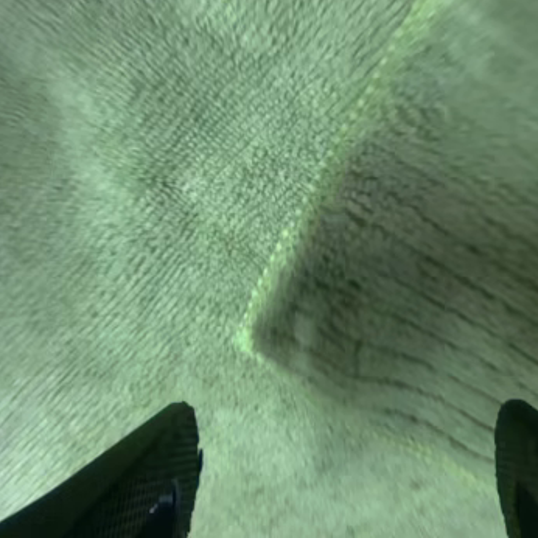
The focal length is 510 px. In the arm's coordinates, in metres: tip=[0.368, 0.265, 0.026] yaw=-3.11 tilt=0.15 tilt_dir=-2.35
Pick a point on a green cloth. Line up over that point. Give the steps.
Green cloth: pixel (294, 202)
Where the gripper would land: (326, 350)
Error right in the image ≈ -0.007 m
Error up in the image ≈ 0.038 m
Image right, in the arm's axes = (cos(yaw), sin(yaw)) = (cos(-3.11), sin(-3.11)) = (-1.000, -0.032)
Image up, in the arm's axes = (-sin(yaw), cos(yaw)) = (0.032, -1.000)
Move = error right × image right + error up × image up = -0.007 × (-1.000, -0.032) + 0.038 × (0.032, -1.000) = (0.008, -0.038) m
Goal = tip + move = (0.368, 0.265) + (0.008, -0.038) = (0.376, 0.227) m
Distance to move = √(0.008² + (-0.038)²) = 0.039 m
Lined up already (within 0.02 m)? 0.039 ≥ 0.02, so no
